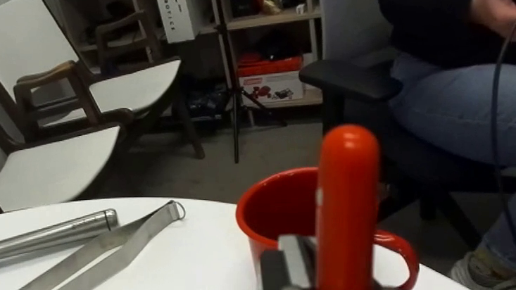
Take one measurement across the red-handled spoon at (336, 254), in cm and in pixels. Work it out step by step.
True size ≈ 1.2 cm
Opposite edges: (316, 254), (372, 256)
Size in pixels = √((372 − 316)² + (256 − 254)²) = 56 px
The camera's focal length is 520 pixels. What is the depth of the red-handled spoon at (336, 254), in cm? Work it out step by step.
Depth = focal length × true size ÷ size in pixels = 520 × 1.2 ÷ 56 = 11.1 cm
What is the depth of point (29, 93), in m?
1.73
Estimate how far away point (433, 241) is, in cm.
151.3
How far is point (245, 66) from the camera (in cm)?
240.4
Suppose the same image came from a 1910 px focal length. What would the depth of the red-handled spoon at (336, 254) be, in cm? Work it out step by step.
Depth = focal length × true size ÷ size in pixels = 1910 × 1.2 ÷ 56 = 40.9 cm
